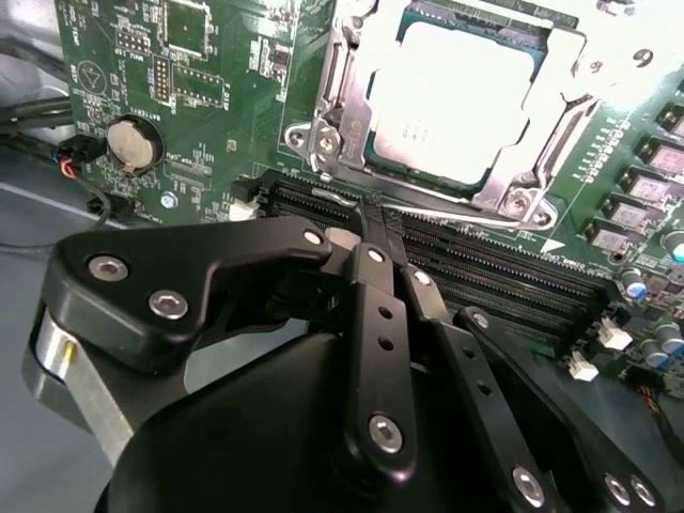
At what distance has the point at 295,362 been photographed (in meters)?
0.079

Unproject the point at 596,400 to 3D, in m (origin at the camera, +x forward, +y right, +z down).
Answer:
(0.177, 0.108, 0.062)

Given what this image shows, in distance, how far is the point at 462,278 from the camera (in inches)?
6.82

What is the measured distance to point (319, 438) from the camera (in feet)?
0.216

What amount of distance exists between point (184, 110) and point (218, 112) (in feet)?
0.047

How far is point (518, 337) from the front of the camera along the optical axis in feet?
0.602

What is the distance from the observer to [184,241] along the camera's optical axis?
86 millimetres

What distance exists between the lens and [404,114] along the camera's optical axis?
0.446 feet

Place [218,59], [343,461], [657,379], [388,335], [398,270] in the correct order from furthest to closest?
[657,379] > [218,59] > [398,270] > [388,335] > [343,461]

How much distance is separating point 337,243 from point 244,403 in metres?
0.065

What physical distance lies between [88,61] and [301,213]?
3.92 inches

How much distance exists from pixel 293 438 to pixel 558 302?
0.140 m

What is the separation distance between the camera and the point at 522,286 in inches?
6.65

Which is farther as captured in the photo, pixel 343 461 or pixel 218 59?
pixel 218 59

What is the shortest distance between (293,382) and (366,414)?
0.016 metres

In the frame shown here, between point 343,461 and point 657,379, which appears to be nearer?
point 343,461

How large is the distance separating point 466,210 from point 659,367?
11.2 centimetres

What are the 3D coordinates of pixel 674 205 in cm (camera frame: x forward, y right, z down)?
(14.0, 11.1, -1.6)

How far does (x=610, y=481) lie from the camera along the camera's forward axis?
0.251ft

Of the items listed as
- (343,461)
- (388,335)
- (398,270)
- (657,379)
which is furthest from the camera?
(657,379)

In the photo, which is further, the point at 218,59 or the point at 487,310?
the point at 487,310

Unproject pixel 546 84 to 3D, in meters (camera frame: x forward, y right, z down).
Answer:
(0.123, 0.060, -0.050)

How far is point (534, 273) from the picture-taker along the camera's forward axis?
16.4cm
